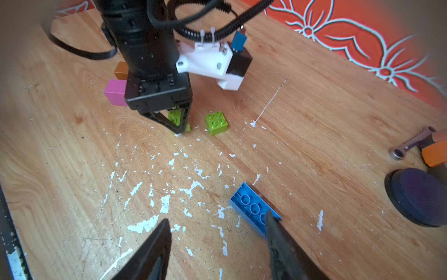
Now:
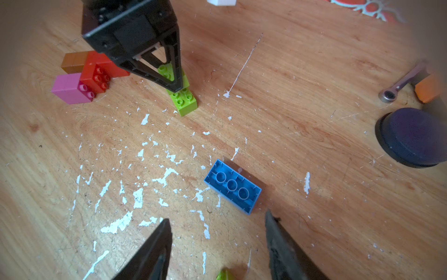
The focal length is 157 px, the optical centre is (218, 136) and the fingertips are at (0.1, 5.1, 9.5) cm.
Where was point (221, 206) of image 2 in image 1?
[241, 226]
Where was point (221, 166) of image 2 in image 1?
[244, 189]
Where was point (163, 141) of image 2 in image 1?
[193, 155]
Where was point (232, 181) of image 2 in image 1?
[254, 205]
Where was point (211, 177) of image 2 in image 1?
[236, 197]
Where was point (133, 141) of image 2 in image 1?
[166, 150]
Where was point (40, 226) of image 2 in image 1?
[72, 212]
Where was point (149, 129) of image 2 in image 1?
[181, 141]
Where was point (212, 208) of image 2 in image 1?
[232, 227]
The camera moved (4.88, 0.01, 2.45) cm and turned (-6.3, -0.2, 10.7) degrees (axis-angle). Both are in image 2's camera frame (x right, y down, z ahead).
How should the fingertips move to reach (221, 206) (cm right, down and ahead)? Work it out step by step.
Match in image 1: (241, 226)
Lens distortion: small
Corrected for the turn = (241, 226) rotated by (6.3, 0.2, -10.7) degrees = (254, 199)
Shift in x = 254 - 221 = 33 px
Pixels from centre = 254 - 218 = 36 px
Depth = (focal length · move right - pixels from centre · move ahead) / shift = (157 · 4.88 - 36 · 2.45) / 33 = (766.16 - 88.2) / 33 = 677.96 / 33 = 20.5 cm
Right of the camera ≈ 0.4 cm
Down from the camera ≈ 8.5 cm
From the fingertips = (right, down, depth) - fingertips = (0.4, 8.5, 20.5) - (0.1, 5.1, 9.5) = (0.3, 3.4, 11.0) cm
If I closed now, would that point be between the fingertips? no
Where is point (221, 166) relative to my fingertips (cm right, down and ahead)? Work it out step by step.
Match in image 1: (244, 189)
Lens distortion: small
Corrected for the turn = (244, 189) rotated by (6.3, 0.2, -10.7) degrees = (251, 165)
Shift in x = 251 - 221 = 30 px
Pixels from centre = 251 - 218 = 33 px
Depth = (focal length · move right - pixels from centre · move ahead) / shift = (157 · 4.88 - 33 · 2.45) / 30 = (766.16 - 80.85) / 30 = 685.31 / 30 = 22.8 cm
Right of the camera ≈ 0.3 cm
Down from the camera ≈ 4.1 cm
From the fingertips = (right, down, depth) - fingertips = (0.3, 4.1, 22.8) - (0.1, 5.1, 9.5) = (0.2, -1.0, 13.3) cm
If I closed now, would that point be between the fingertips? no
